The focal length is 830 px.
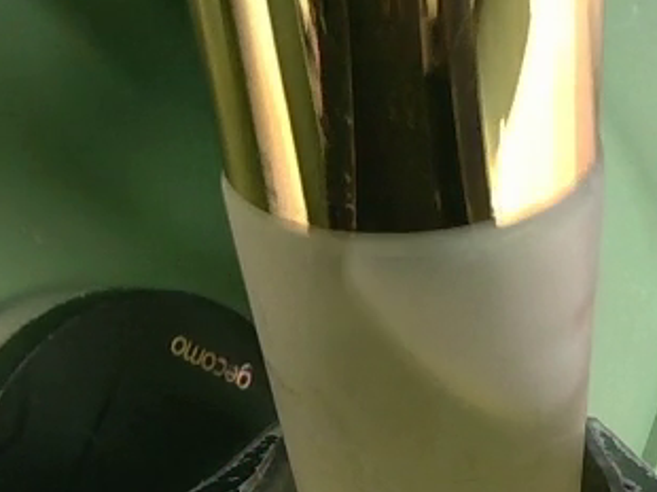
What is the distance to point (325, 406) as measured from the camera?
100 mm

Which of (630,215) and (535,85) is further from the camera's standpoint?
(630,215)

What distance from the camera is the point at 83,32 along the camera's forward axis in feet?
0.502

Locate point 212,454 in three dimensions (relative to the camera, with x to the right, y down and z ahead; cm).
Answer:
(-1.9, 3.5, 14.0)

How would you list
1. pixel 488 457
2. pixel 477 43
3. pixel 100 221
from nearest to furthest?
pixel 477 43 < pixel 488 457 < pixel 100 221

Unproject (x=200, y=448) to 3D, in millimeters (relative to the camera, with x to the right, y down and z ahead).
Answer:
(-21, 33, 138)

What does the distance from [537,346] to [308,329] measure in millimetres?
27

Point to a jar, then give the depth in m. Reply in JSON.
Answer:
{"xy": [111, 429], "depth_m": 0.128}

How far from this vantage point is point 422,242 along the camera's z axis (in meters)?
0.085

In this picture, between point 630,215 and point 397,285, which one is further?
point 630,215

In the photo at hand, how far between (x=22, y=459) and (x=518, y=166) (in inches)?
3.16

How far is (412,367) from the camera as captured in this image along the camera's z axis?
0.093m

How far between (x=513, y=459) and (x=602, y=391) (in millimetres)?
74

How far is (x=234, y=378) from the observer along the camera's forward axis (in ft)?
0.473

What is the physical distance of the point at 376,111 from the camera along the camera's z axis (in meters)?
0.080

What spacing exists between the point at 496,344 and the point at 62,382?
0.066 meters

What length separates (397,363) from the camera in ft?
0.304

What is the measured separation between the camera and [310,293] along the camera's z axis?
92 millimetres
